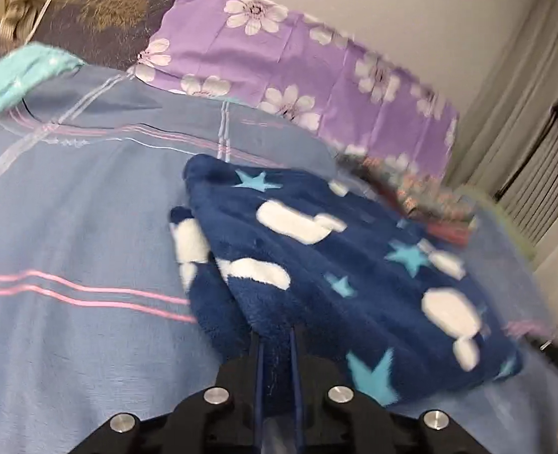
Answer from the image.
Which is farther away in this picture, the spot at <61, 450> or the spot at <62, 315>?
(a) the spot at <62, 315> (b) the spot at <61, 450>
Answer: a
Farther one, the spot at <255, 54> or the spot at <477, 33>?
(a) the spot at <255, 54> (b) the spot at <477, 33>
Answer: b
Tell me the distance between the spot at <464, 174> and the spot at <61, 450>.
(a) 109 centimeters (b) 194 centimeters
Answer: b
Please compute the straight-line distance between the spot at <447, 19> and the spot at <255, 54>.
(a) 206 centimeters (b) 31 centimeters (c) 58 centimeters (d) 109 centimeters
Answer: d
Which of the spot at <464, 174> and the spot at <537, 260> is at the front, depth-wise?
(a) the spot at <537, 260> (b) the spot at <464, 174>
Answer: a
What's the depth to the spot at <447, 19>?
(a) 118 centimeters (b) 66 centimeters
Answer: a
